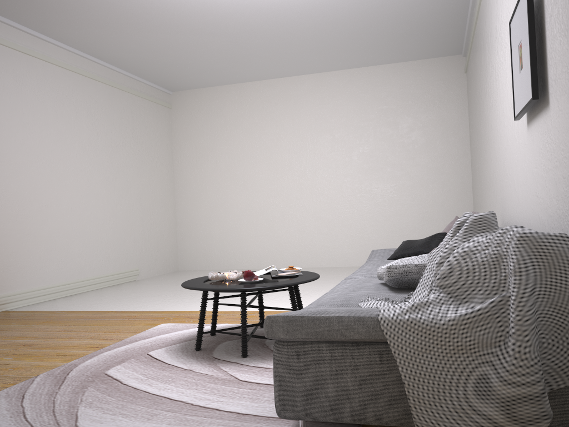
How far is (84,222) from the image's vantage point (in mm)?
6551

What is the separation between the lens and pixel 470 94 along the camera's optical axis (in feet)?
22.9

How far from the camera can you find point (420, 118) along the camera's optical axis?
304 inches

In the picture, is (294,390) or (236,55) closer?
(294,390)

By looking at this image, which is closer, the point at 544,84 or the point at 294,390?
the point at 294,390

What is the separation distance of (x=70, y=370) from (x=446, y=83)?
6609 millimetres

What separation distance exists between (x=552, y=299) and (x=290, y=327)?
87 cm

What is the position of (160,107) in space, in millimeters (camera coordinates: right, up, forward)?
(-2494, 1853, 8530)

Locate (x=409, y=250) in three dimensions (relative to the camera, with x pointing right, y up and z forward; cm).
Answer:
(84, -29, 390)

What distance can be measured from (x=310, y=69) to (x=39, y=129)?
407cm

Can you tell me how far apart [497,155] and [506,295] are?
300 cm

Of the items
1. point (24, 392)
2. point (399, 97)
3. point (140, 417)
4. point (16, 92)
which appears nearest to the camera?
point (140, 417)

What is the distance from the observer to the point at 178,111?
883 centimetres

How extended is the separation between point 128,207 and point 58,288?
6.00 ft

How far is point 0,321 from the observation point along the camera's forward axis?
4.67 metres

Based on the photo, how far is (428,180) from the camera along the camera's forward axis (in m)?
7.70

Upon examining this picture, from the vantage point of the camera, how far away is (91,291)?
6.59 metres

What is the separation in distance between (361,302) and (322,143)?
20.1 feet

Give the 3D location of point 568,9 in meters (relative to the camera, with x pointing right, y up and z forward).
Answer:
(1.02, 0.79, 1.91)

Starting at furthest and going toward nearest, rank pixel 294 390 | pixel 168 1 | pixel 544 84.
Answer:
pixel 168 1
pixel 544 84
pixel 294 390

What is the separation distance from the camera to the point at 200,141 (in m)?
8.72

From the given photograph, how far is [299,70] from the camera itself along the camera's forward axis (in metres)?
7.94
